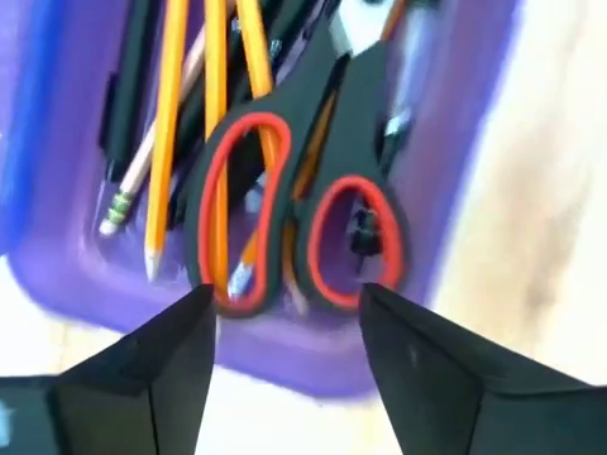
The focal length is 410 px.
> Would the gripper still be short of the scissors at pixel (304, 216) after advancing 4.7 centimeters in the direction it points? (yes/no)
No.
